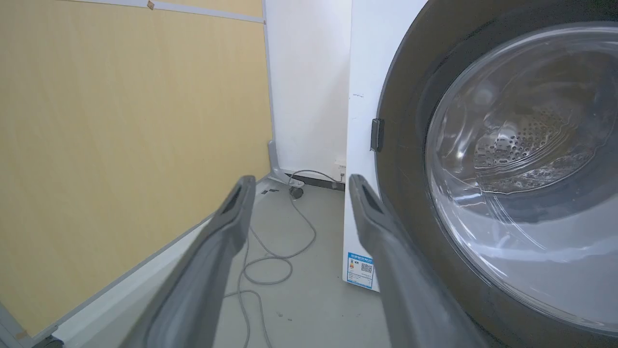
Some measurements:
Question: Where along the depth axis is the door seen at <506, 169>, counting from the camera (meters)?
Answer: roughly 0.431 metres

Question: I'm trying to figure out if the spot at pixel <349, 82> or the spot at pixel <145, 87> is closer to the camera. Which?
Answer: the spot at pixel <349, 82>

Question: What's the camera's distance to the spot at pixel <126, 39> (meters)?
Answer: roughly 0.562 metres

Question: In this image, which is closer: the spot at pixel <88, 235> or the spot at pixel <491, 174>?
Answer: the spot at pixel <491, 174>

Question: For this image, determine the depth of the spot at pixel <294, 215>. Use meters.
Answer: roughly 1.035 metres

